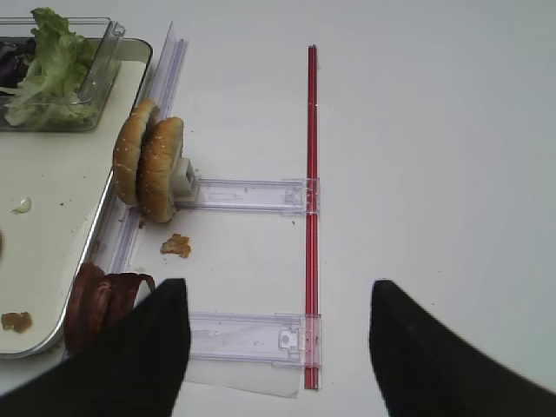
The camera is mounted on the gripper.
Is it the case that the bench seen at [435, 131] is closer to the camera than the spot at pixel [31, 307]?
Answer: No.
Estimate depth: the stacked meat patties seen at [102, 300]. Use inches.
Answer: 11.1 in.
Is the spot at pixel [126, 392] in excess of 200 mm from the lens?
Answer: No.
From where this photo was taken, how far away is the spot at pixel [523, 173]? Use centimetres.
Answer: 41.6 cm.
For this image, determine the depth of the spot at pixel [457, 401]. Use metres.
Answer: 0.066 m.
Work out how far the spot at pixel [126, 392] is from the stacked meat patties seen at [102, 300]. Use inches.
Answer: 9.0 in.
